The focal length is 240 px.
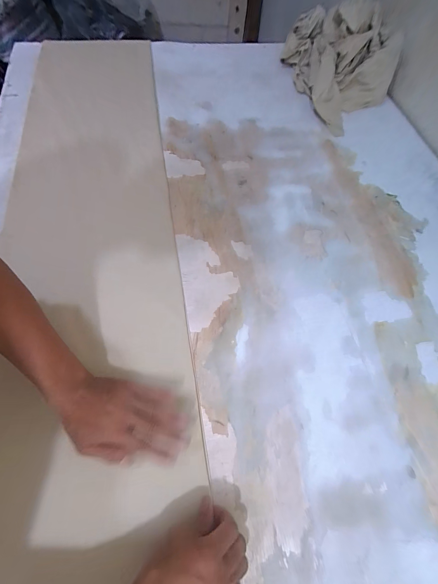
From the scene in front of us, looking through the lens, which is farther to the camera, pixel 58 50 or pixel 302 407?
pixel 58 50

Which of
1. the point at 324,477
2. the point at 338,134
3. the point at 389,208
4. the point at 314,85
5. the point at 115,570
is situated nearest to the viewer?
the point at 115,570

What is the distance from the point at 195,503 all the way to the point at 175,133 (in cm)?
80.8

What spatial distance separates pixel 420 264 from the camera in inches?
22.41

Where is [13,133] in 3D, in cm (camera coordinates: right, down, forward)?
(-52.9, -40.7, 61.0)

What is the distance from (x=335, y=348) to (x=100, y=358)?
43.1 centimetres

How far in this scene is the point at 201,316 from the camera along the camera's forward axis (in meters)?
0.47

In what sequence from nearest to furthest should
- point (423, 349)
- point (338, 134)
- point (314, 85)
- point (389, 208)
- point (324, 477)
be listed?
point (324, 477), point (423, 349), point (389, 208), point (338, 134), point (314, 85)

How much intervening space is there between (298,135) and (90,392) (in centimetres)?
79.5

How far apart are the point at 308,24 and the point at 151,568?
4.148 feet

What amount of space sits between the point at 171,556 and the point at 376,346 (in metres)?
0.45

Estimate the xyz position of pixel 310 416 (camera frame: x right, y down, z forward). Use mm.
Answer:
(153, 210, 420)

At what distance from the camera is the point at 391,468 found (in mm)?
397

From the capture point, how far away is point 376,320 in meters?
0.50

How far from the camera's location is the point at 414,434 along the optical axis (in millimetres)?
417

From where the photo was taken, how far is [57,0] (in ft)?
3.59

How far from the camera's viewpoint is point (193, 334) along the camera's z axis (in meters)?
0.45

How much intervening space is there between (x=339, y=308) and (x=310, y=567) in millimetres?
397

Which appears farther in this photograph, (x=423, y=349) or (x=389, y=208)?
(x=389, y=208)

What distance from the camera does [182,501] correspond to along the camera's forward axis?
1.177 feet

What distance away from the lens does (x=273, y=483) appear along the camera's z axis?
382 millimetres

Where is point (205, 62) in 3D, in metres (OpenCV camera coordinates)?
(-0.047, -0.756, 0.791)
